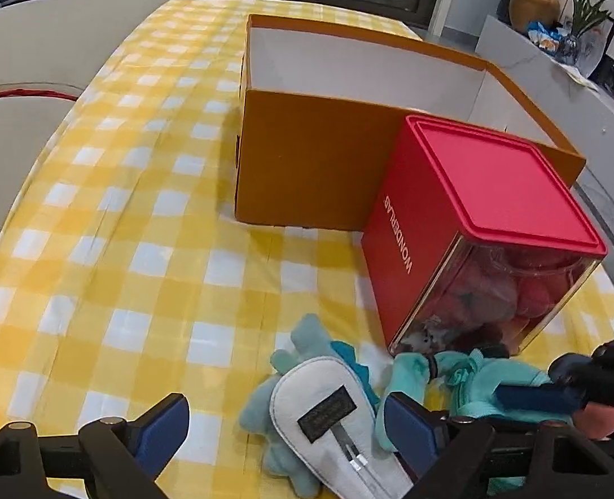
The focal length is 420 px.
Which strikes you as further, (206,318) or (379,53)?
(379,53)

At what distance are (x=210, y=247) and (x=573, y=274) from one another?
25.6 cm

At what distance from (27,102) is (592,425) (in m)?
0.712

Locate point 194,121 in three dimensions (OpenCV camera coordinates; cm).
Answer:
(-12.0, -14.2, 43.7)

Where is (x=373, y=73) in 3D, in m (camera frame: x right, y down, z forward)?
(0.079, -0.207, 0.461)

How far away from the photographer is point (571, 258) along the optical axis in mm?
215

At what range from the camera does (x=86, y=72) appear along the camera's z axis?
55.0cm

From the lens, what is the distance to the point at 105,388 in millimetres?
220

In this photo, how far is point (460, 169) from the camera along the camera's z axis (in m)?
0.239

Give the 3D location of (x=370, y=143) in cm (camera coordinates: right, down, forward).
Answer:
(4.5, -7.5, 28.9)

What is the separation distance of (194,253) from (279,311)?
0.079 meters

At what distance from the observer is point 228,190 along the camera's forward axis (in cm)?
36.2

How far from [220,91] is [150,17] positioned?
39.6cm

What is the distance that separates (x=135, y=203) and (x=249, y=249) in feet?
0.360

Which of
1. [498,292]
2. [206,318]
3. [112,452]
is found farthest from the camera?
[206,318]

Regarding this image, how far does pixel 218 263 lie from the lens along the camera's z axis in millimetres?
303

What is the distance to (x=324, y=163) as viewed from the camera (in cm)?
30.0

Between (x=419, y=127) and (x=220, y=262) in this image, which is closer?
(x=419, y=127)

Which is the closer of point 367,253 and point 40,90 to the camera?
point 367,253

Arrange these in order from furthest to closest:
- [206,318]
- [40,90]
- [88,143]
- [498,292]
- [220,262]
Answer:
[40,90] > [88,143] > [220,262] > [206,318] > [498,292]

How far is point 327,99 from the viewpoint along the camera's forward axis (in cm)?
26.3

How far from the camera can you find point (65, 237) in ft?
0.971

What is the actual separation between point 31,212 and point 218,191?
16.8 cm
